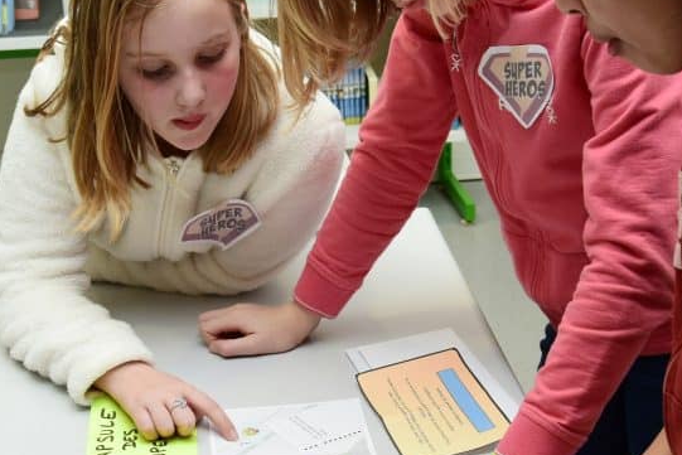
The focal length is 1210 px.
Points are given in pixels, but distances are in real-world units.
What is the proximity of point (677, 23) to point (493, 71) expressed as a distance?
0.48 m

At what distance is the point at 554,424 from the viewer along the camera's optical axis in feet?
3.72

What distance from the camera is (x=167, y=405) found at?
4.27ft

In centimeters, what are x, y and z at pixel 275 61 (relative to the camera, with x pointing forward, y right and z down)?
(159, -9, -22)

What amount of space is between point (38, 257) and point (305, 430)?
0.43 metres

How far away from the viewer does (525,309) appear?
297 centimetres

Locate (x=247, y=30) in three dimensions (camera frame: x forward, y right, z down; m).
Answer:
(1.51, -0.11, -0.24)

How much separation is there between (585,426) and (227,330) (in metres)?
0.51

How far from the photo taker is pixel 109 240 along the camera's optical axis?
156cm

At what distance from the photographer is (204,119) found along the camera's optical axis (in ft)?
4.73

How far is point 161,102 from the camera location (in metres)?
1.40

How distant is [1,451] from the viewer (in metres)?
1.28

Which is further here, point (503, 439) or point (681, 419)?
point (503, 439)

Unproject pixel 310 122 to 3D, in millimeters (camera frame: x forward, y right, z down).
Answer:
(1574, -39, -136)

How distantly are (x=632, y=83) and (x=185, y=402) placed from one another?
0.57 metres

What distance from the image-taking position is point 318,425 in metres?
1.29

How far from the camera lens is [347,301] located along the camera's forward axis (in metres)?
1.53

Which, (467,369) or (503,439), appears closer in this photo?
(503,439)

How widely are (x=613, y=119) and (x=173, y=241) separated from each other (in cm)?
62

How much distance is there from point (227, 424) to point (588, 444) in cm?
49

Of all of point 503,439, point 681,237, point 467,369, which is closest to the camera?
point 681,237

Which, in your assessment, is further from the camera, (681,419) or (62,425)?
(62,425)

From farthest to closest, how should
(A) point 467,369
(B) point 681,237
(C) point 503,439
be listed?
(A) point 467,369 → (C) point 503,439 → (B) point 681,237
